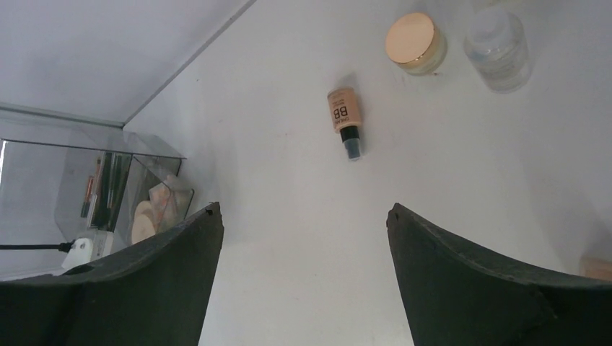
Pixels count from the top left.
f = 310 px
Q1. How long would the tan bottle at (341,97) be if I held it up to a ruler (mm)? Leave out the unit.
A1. 94

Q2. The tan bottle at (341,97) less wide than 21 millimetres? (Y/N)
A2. N

